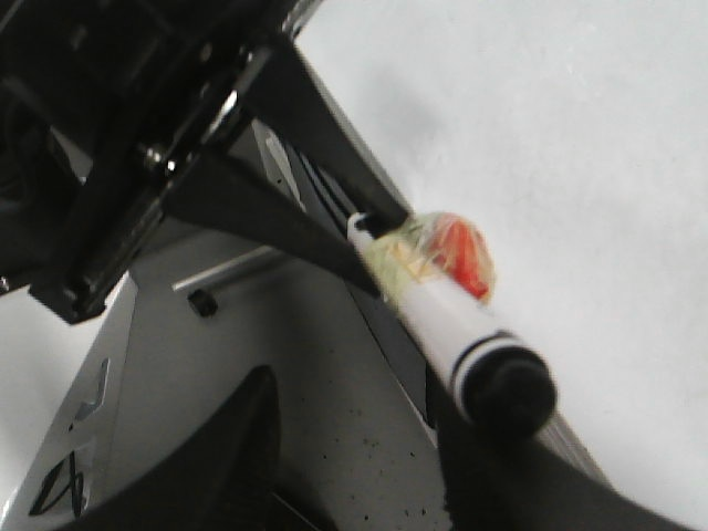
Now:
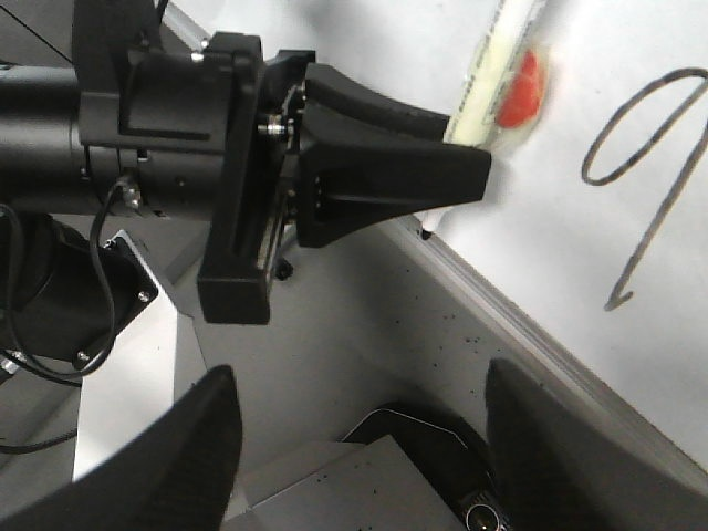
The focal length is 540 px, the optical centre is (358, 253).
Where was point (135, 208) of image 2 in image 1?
moved
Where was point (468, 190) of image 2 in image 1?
moved
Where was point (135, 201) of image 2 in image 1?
moved
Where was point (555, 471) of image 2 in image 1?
on the gripper
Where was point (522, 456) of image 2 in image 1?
on the gripper
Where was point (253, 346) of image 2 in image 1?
[143, 376]
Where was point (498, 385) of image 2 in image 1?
on the gripper
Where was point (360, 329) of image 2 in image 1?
hidden
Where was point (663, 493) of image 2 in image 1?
on the gripper
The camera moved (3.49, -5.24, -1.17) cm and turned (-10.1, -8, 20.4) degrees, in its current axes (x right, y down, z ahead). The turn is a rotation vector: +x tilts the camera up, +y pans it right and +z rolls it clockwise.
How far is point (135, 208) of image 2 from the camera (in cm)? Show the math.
Same point in image 1: it moved, so can't triangulate
Depth by eye ≈ 19.6 cm
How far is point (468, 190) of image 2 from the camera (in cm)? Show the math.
Same point in image 1: it moved, so can't triangulate
Depth by eye ≈ 20.4 cm
